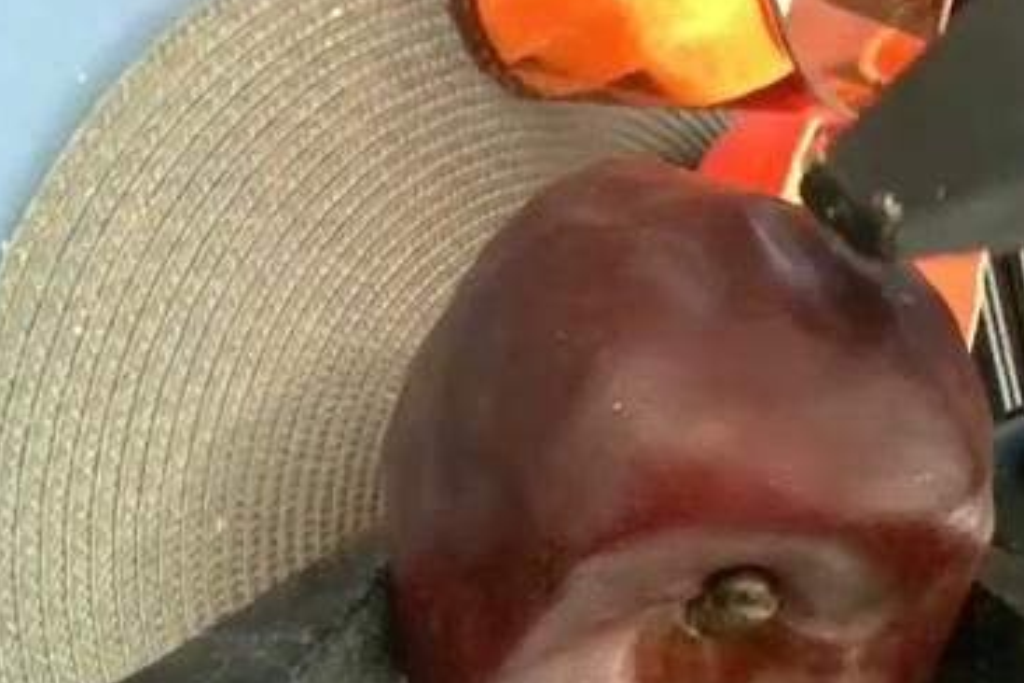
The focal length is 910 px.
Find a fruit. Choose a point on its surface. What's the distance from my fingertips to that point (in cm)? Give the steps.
Where the fingertips would meet: at (659, 553), depth: about 11.0 cm
Fruit: at (695, 527), depth: about 7.3 cm
Forward = object depth - fingertip depth = 7.3 - 11.0 = -3.7 cm
Right of the fingertips: about 0.0 cm
Down from the fingertips: about -0.8 cm
Total distance = sqrt(forward^2 + right^2 + down^2) = sqrt((-3.7)^2 + 0.0^2 + (-0.8)^2) = 3.8 cm
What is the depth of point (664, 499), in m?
0.072
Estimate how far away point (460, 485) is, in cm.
8.1
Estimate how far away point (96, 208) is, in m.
0.203
